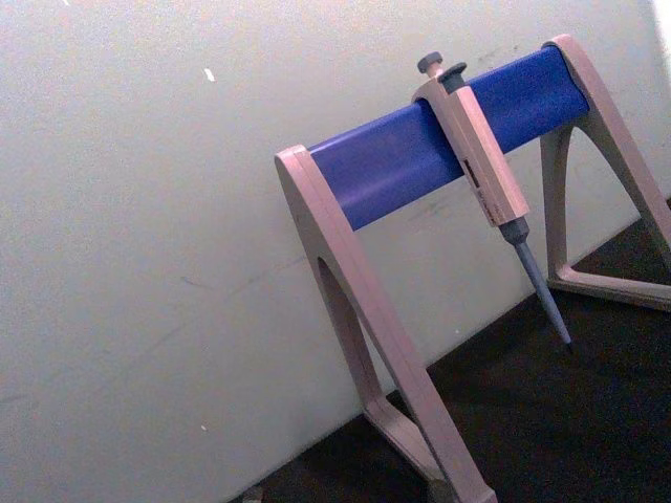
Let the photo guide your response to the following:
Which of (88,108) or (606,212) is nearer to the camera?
(88,108)

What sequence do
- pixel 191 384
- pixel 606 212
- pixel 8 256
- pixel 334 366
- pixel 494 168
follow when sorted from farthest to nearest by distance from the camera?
pixel 606 212
pixel 334 366
pixel 191 384
pixel 8 256
pixel 494 168

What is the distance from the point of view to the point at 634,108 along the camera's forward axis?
484 millimetres

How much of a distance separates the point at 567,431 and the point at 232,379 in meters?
0.275

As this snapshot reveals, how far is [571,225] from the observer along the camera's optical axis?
1.549ft

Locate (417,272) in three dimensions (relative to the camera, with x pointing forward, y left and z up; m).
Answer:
(0.422, -0.082, -0.028)

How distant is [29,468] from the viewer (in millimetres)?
341

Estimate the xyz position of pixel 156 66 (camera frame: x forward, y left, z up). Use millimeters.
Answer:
(324, 143, 141)

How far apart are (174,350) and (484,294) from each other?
0.319 m

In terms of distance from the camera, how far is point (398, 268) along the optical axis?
0.414 metres

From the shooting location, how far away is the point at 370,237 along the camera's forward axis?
0.400 meters

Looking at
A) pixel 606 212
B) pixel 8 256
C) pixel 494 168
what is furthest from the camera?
pixel 606 212

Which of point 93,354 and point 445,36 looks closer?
point 93,354

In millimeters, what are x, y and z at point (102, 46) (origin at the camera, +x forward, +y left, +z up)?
(309, 178, 150)

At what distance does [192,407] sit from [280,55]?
324mm

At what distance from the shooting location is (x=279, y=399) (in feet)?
1.318

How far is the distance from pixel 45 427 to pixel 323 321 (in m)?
0.250

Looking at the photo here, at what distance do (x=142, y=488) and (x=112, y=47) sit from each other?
37.8cm

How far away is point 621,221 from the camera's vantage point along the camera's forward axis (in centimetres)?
49.8

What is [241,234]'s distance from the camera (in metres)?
0.366

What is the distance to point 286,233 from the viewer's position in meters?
0.379

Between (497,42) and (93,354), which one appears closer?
(93,354)

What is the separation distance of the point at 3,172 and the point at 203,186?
14.2cm
